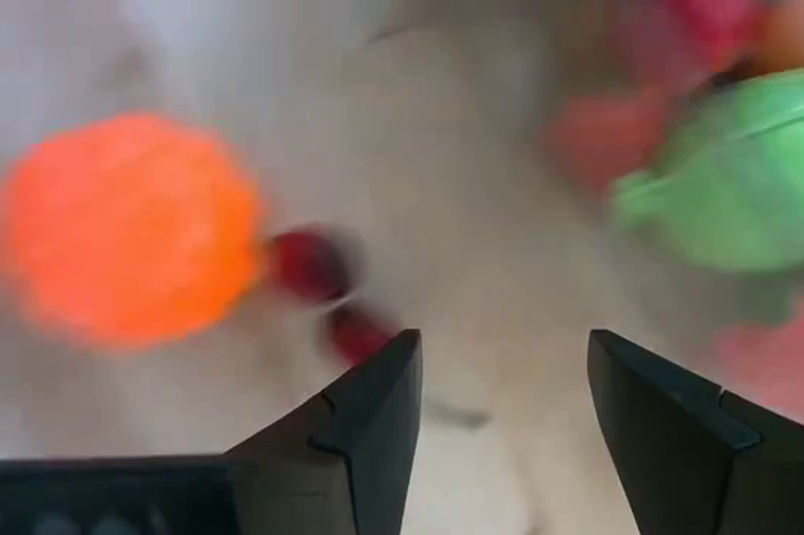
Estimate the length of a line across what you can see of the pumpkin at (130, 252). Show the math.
True size ≈ 5.2 cm
Edge pixels: (130, 114), (130, 345)
Apparent size = 345 - 114 = 231 px
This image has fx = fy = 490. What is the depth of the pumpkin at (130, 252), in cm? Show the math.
Distance = focal length × true size / apparent size = 490 × 5.2 / 231 = 11.0 cm
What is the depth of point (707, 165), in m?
0.11
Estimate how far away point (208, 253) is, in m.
0.11
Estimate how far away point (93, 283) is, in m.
0.10
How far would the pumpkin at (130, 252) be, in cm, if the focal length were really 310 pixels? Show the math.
Distance = focal length × true size / apparent size = 310 × 5.2 / 231 = 7.0 cm
